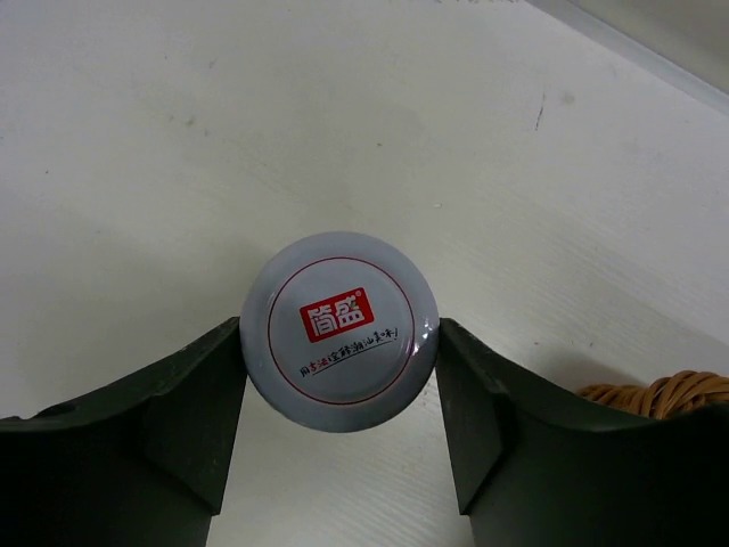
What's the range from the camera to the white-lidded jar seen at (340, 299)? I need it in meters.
0.14 meters, roughly.

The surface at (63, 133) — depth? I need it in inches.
I'd estimate 9 inches.

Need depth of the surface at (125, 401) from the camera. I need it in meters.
It's 0.08 meters away.

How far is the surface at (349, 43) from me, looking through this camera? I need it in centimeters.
The surface at (349, 43) sits about 26 centimeters away.

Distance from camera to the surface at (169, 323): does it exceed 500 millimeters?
No.

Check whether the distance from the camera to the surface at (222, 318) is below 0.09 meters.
No.

